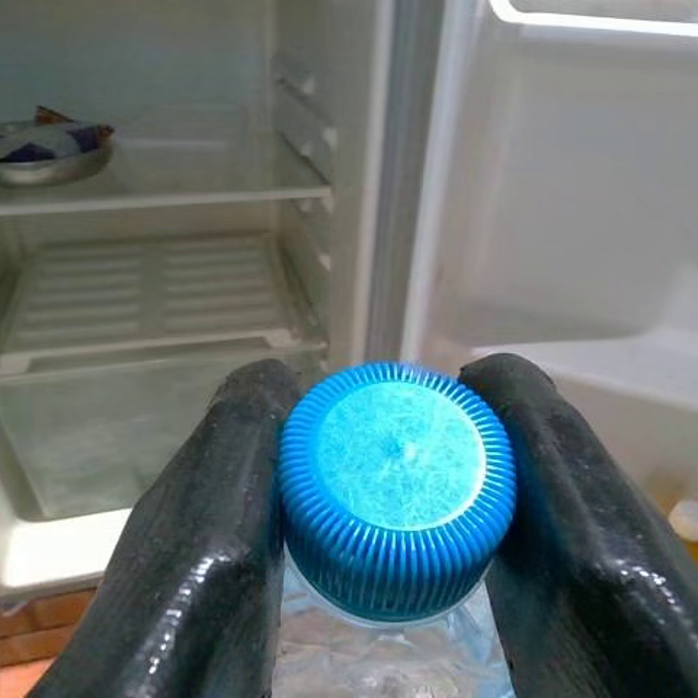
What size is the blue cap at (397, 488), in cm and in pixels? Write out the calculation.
Physical size ≈ 3.3 cm
Edges: (397, 364), (397, 621)
Size in pixels = 621 - 364 = 257 px
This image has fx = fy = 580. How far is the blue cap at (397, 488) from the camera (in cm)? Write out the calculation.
Depth = focal length · physical size / size in pixels = 580 · 3.3 / 257 = 7.4 cm
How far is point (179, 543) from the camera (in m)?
0.059
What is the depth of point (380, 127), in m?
0.470
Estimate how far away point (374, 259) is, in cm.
52.7
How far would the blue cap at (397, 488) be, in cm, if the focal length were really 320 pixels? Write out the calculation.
Depth = focal length · physical size / size in pixels = 320 · 3.3 / 257 = 4.1 cm
